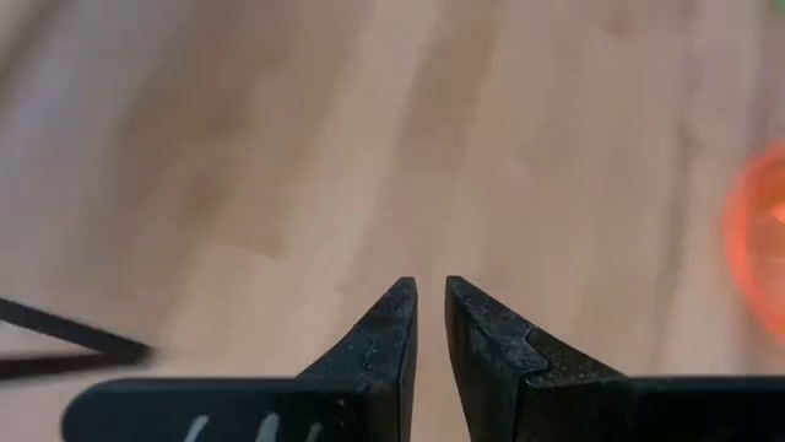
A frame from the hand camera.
Q1. Estimate the distance between the camera and the orange plate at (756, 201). Report lengths in m.
A1. 0.256

Q2. In which lateral direction, left or right, does the orange plate sit relative to the gripper?
A2. right

